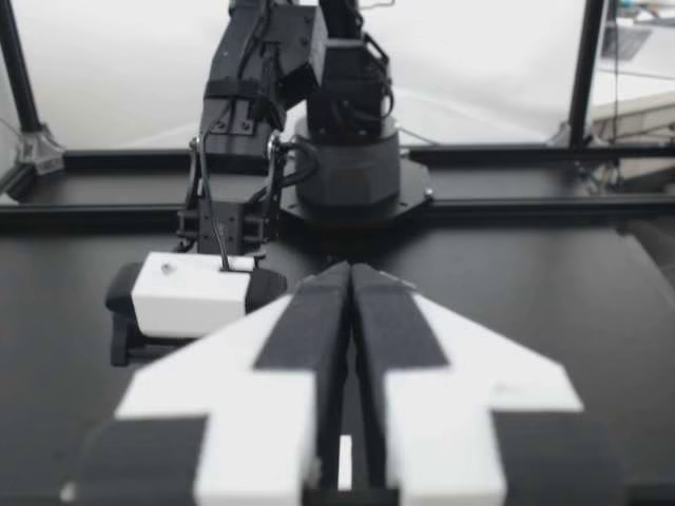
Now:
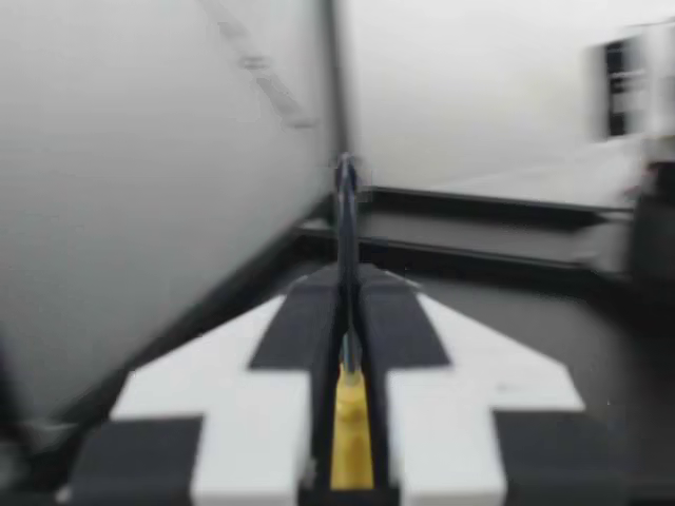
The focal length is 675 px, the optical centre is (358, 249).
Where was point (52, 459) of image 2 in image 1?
out of view
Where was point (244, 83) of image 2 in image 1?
out of view
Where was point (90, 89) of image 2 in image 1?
out of view
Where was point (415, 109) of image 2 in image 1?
[91, 70]
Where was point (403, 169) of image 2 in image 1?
[91, 131]
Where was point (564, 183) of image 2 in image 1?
hidden
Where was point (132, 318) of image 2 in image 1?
out of view
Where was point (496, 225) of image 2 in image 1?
[187, 176]
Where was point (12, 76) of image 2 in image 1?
out of view
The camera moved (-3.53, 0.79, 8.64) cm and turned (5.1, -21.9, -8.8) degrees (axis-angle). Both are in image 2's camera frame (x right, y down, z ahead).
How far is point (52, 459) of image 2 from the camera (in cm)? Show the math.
In image 1: out of view, so can't triangulate
Estimated depth ≈ 45.0 cm
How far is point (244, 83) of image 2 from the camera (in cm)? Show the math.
In image 1: out of view, so can't triangulate
Estimated depth ≈ 68.1 cm
